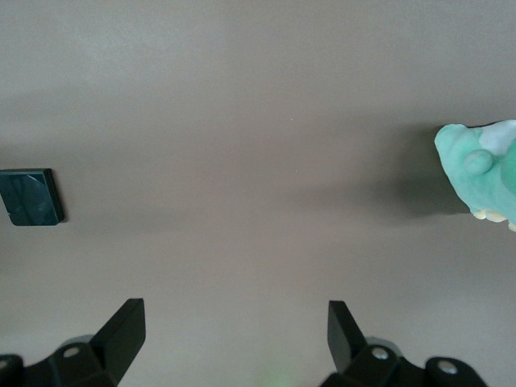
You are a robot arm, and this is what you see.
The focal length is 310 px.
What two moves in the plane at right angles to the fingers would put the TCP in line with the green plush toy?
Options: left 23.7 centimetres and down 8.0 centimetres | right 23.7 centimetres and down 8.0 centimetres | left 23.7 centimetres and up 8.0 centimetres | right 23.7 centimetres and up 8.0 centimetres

right 23.7 centimetres and up 8.0 centimetres

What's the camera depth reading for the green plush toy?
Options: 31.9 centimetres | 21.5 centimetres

31.9 centimetres

